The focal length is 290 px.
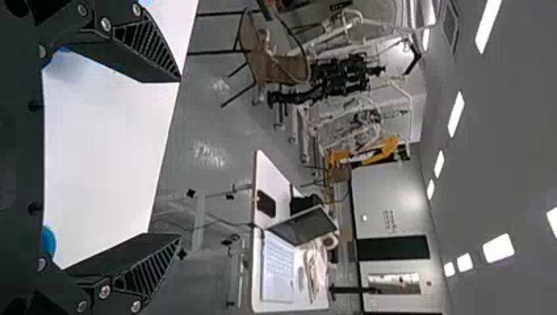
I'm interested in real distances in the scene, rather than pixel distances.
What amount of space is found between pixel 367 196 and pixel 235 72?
610.0 cm

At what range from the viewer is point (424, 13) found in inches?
182.79

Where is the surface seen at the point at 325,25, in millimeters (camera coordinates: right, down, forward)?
(533, -1636, 3544)

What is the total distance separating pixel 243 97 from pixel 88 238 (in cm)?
255.2

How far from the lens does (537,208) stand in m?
3.095

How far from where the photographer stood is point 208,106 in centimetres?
221.4

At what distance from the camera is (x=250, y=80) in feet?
10.009

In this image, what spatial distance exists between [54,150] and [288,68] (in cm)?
197.8

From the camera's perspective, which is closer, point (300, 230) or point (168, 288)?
point (300, 230)

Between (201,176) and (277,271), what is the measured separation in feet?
3.591

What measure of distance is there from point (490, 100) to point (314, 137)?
272.0cm

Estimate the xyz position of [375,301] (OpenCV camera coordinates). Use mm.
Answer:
(2304, 3609, 7045)

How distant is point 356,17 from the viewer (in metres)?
3.330

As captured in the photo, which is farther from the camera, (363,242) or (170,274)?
(363,242)

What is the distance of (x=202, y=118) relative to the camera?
6.973ft

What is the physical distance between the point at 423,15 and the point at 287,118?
295.0cm

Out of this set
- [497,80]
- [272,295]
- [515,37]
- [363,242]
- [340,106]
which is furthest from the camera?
[363,242]

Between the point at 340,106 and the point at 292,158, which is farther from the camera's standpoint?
the point at 340,106

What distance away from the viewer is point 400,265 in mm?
7105

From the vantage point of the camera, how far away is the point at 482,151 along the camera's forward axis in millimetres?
4170

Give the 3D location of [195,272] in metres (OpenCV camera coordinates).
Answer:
(-0.527, 0.701, 1.713)

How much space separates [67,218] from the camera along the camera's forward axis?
35.9 cm

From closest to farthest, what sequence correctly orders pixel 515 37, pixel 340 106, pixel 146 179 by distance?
pixel 146 179 → pixel 515 37 → pixel 340 106
